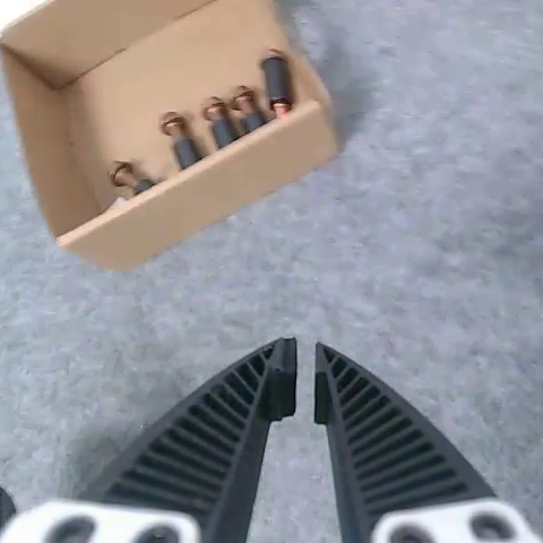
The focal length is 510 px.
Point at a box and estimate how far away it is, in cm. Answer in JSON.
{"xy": [95, 68], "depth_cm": 42.7}
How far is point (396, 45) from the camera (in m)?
0.382
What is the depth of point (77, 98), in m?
0.424
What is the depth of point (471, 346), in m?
0.320
